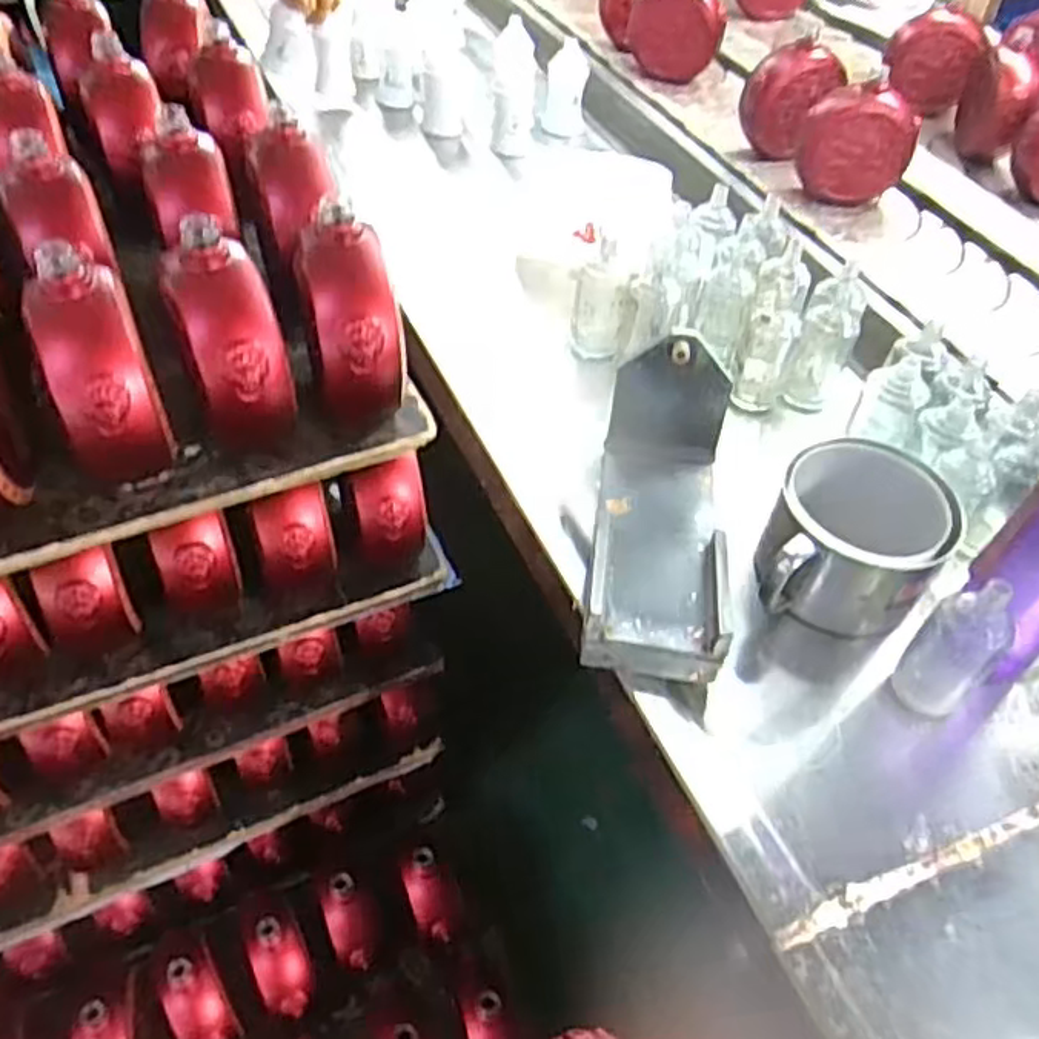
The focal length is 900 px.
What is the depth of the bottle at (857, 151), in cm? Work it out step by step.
Endpoints: (857, 82), (857, 207)
Real span ≈ 15.6 cm
Span in pixels = 207 − 82 = 125 px
Distance from the camera = focal length × real span ÷ span in pixels = 900 × 15.6 ÷ 125 = 112.3 cm
